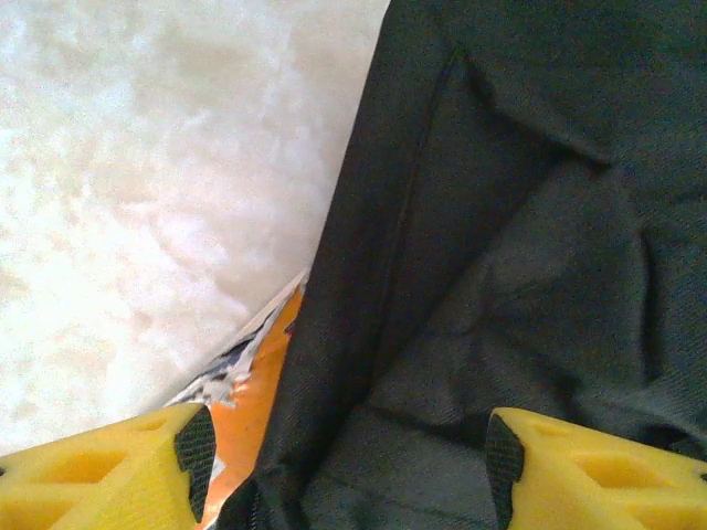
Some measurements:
the orange packet at (255, 420) distance from lens: 9 in.
the surface at (139, 173) z distance from camera: 10 in.
farthest of the surface at (116, 203) and the surface at (175, 410): The surface at (116, 203).
distance camera to the surface at (605, 125): 8 in.
the surface at (77, 342) distance to camera: 10 in.
the surface at (232, 320) camera depth: 10 in.
distance from camera to the surface at (644, 63): 8 in.
